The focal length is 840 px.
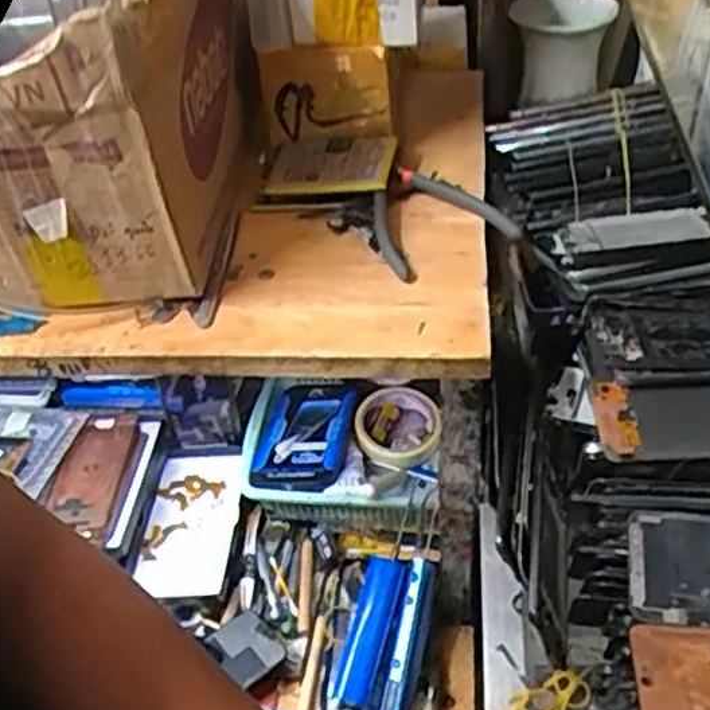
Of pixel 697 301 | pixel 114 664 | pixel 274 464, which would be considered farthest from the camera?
pixel 274 464

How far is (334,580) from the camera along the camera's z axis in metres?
0.84

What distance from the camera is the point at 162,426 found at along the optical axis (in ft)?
2.95

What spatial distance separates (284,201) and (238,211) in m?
0.03

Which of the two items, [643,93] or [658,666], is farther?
[643,93]

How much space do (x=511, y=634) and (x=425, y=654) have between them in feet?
0.76

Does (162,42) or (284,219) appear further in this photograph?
(284,219)

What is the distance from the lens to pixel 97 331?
0.54 m

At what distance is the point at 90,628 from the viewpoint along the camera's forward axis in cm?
37.6

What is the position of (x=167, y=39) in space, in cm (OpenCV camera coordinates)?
(-10.5, -17.7, 48.1)

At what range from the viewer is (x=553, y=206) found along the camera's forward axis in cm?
68.9

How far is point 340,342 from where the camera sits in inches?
20.35

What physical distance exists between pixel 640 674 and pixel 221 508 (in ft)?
1.70

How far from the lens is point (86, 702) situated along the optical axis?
0.37 metres

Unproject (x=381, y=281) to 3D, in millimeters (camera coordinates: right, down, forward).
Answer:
(18, -49, 563)

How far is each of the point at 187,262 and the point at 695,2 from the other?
34.4 cm

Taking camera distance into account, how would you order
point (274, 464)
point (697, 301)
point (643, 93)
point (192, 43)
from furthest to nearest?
point (274, 464) > point (643, 93) > point (697, 301) > point (192, 43)

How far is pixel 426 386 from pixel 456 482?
24.8 cm

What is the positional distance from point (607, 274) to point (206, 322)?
0.30 metres

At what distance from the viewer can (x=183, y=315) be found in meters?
0.54

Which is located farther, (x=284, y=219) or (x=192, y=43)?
(x=284, y=219)

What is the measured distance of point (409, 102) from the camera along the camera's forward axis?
745mm

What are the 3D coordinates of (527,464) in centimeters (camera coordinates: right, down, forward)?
(11.9, 7.5, 57.5)
